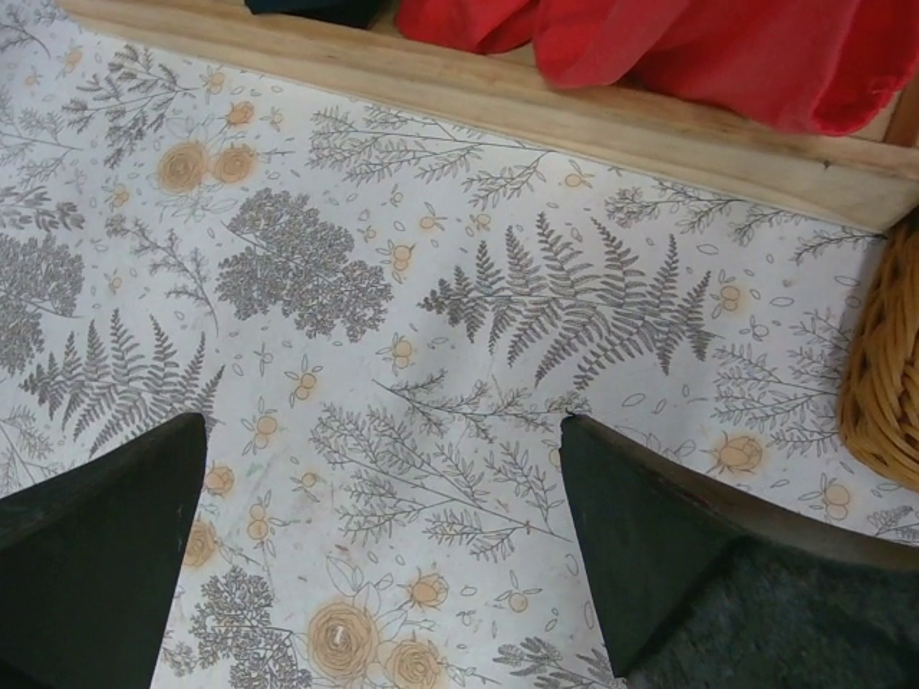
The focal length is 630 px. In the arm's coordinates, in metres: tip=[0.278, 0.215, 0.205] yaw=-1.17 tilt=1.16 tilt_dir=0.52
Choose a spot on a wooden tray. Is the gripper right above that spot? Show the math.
Wooden tray: at (850, 180)
Going straight down, the gripper lands at: (482, 475)
Gap right in the image ≈ 0.178 m
Gap up in the image ≈ 0.129 m
Image right, in the arm's axes = (cos(yaw), sin(yaw)) = (cos(-1.17), sin(-1.17)) = (0.390, -0.921)
Image up, in the arm's axes = (-sin(yaw), cos(yaw)) = (0.921, 0.390)
Move = gap right * image right + gap up * image up = 0.178 * (0.390, -0.921) + 0.129 * (0.921, 0.390) = (0.188, -0.114) m
Goal = tip + move = (0.278, 0.215) + (0.188, -0.114) = (0.466, 0.101) m
Length of the move = sqrt(0.188^2 + (-0.114)^2) = 0.220 m
Lined up (within 0.02 m)? 0.220 >= 0.02, so no
